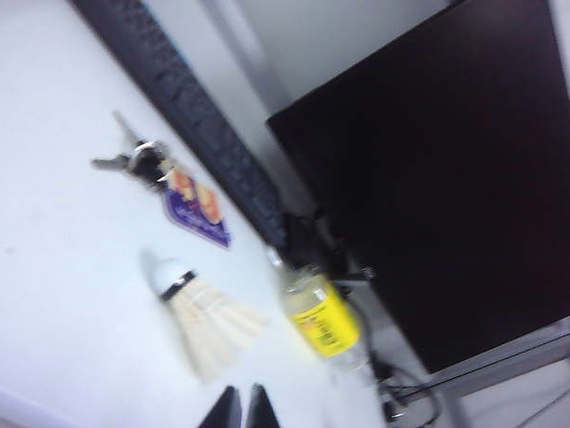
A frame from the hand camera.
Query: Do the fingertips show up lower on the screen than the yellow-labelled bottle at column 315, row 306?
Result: Yes.
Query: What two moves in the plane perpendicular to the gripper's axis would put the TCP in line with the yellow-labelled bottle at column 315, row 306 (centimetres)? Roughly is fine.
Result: 4 centimetres right and 24 centimetres down.
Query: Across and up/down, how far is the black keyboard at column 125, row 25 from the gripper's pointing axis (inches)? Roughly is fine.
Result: 6 inches left and 2 inches up.
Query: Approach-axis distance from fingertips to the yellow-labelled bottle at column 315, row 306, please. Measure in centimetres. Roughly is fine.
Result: About 32 centimetres.
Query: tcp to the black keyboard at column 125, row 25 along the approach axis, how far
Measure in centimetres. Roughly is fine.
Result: About 37 centimetres.
